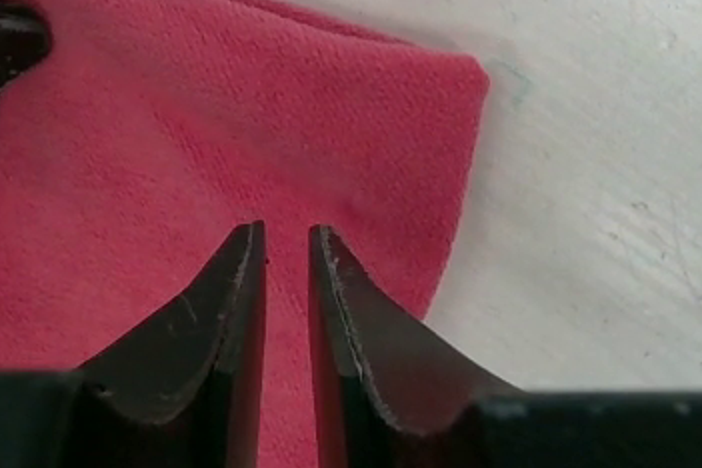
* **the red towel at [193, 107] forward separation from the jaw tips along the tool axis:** 2in
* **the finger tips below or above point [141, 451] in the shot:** above
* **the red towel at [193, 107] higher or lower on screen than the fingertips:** higher
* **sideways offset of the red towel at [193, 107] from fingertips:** left by 1in
